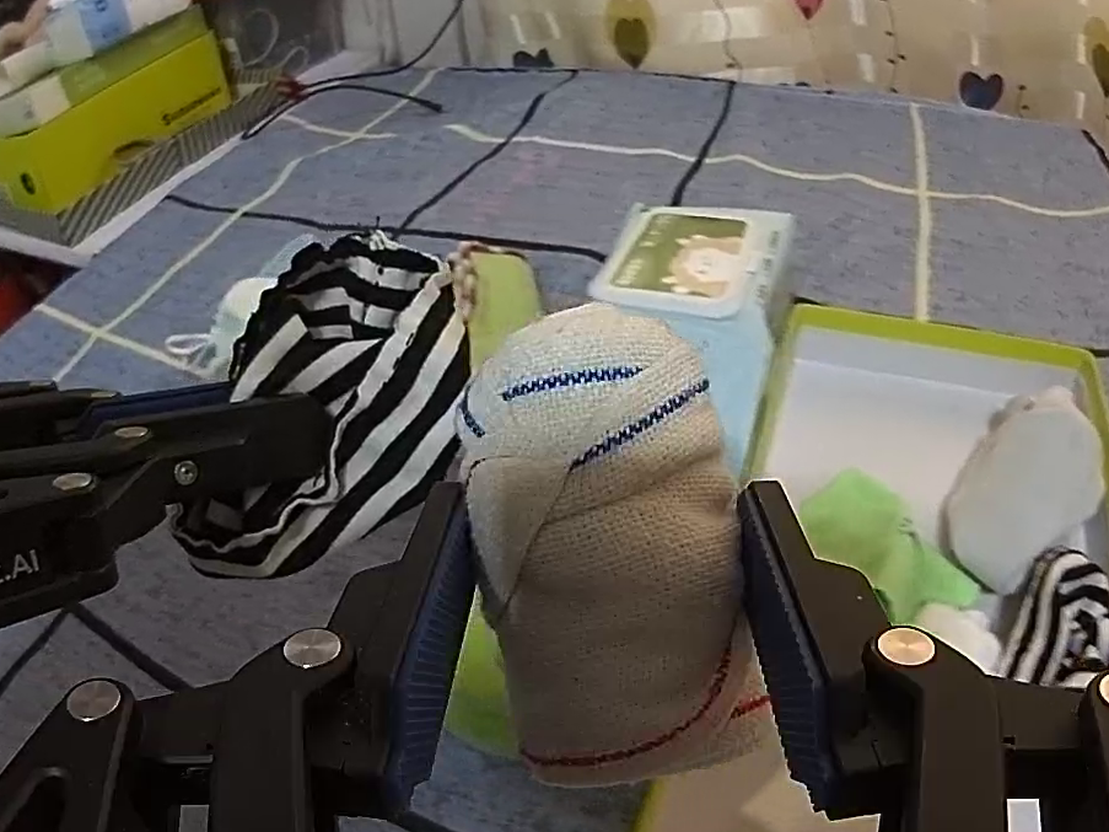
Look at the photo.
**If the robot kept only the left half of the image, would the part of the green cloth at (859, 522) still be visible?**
no

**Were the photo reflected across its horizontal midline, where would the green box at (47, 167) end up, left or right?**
left

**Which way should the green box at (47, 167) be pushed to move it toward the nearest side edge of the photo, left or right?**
left

